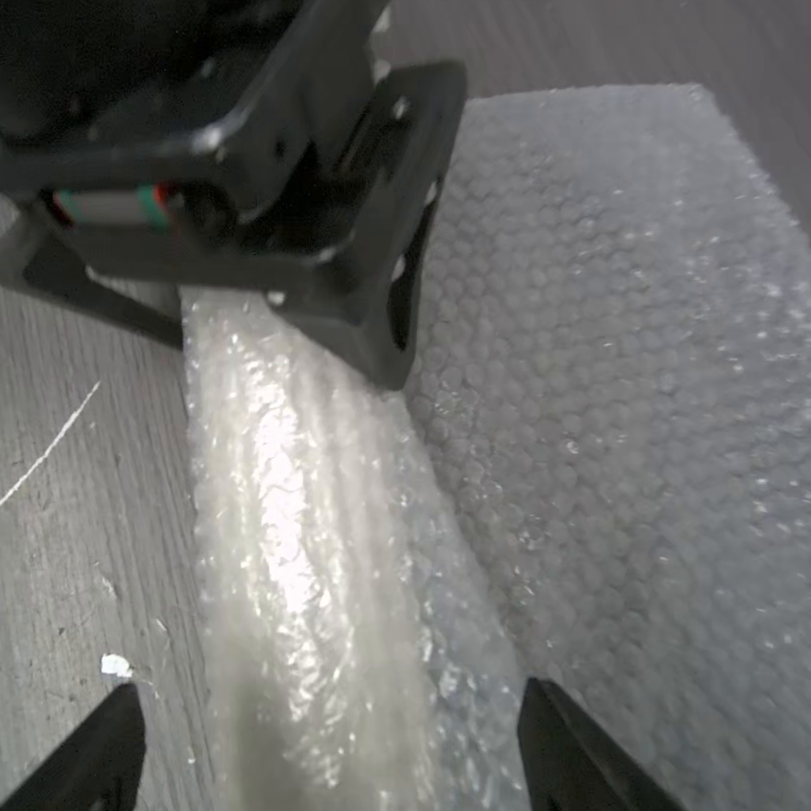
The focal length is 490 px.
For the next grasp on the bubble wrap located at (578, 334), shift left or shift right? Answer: right
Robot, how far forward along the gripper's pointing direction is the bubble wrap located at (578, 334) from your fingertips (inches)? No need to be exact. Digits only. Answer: 5
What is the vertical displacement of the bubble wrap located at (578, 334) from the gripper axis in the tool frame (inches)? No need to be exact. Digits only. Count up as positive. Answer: 1
